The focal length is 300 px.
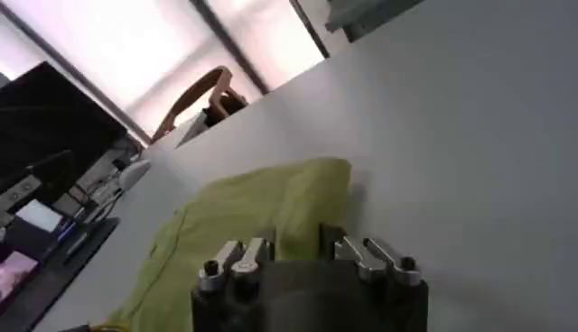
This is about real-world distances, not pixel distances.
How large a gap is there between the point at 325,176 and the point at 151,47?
2.11m

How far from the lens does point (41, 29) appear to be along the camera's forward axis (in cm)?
202.9

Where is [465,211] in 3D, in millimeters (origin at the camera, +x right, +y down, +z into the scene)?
(108, 25, 186)

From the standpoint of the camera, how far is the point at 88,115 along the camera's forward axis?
1027mm

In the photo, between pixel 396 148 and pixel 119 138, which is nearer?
pixel 396 148

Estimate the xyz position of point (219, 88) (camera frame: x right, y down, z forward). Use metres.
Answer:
(-0.384, -0.439, 1.581)

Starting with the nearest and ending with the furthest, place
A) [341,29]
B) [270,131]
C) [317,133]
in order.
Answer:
[317,133], [270,131], [341,29]

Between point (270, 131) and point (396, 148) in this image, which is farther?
point (270, 131)

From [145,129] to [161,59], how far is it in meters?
0.74

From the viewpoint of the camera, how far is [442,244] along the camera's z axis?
0.18 metres

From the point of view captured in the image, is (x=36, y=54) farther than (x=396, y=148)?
Yes

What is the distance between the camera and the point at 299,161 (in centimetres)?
35.7

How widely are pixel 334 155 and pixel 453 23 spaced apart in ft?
0.74

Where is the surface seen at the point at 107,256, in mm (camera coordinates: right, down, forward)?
(-339, 156, 545)

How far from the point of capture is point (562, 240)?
0.474ft

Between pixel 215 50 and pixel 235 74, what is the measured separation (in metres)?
0.19

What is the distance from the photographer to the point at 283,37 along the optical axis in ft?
5.51

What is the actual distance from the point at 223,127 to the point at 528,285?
606mm

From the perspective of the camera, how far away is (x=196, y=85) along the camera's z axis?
76.37 inches

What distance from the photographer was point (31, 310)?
1.861 ft

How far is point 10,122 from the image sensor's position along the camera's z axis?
0.88 metres

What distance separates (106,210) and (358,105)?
2.438 ft

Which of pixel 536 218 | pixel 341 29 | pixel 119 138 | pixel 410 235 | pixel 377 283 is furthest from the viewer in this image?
pixel 341 29
